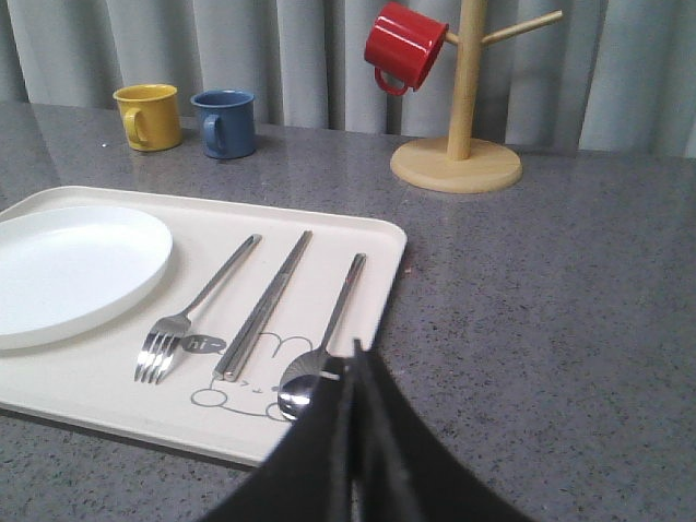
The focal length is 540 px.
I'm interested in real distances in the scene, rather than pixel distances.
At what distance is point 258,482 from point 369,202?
18.97 inches

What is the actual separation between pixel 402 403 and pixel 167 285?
0.36m

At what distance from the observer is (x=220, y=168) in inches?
24.34

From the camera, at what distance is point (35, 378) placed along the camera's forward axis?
1.099 feet

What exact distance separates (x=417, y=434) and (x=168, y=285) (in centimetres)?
36.7

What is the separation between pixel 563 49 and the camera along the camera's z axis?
0.63 meters

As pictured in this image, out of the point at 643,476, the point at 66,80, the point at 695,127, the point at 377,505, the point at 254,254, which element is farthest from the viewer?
the point at 66,80

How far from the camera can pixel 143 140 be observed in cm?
66.0

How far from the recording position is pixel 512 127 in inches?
26.89

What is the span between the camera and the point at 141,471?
282 millimetres

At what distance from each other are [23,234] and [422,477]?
0.50 m

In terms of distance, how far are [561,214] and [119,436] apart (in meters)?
0.42

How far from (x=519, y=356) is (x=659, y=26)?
45.0 cm

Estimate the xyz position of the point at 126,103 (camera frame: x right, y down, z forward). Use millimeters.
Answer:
(-263, -187, 636)

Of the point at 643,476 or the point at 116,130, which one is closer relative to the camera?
the point at 643,476

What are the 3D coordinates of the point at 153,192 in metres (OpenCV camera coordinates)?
(-0.204, -0.072, 0.564)

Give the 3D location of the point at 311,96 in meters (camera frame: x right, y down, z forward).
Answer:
(-0.049, -0.225, 0.732)

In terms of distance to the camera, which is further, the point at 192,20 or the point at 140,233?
the point at 192,20

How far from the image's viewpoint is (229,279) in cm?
42.5

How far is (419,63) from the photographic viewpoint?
0.54m

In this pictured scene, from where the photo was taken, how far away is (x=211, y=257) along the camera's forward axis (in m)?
0.45

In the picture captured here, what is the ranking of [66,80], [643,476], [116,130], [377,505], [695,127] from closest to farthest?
1. [377,505]
2. [643,476]
3. [695,127]
4. [116,130]
5. [66,80]

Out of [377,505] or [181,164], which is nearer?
[377,505]
